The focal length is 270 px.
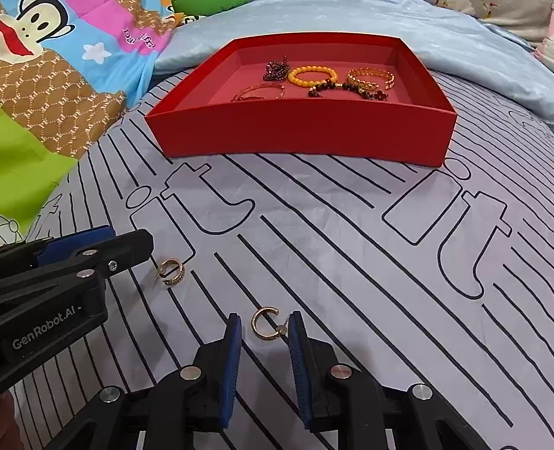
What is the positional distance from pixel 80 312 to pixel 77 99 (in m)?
0.457

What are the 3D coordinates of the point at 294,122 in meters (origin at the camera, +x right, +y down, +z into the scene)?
(0.013, -0.072, 0.179)

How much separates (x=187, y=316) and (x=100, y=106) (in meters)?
0.405

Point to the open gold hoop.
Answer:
(265,323)

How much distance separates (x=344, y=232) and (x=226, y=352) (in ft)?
0.326

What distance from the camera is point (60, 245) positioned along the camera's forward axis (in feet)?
0.384

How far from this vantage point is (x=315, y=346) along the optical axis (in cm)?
9.1

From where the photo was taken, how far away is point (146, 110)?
0.325 meters

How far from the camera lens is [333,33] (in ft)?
0.969

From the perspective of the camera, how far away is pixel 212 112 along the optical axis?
18.2cm

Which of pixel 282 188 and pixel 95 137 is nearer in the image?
pixel 282 188

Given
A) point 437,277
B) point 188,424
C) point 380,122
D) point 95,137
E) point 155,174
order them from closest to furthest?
point 188,424
point 437,277
point 380,122
point 155,174
point 95,137

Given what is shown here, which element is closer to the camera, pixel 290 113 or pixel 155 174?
pixel 290 113

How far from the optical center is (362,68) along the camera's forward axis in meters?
0.287

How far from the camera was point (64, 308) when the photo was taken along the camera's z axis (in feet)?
0.193

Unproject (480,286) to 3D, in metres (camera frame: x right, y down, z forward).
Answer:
(0.120, 0.031, 0.120)

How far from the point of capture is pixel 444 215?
6.00 inches

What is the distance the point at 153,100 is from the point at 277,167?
0.281 meters
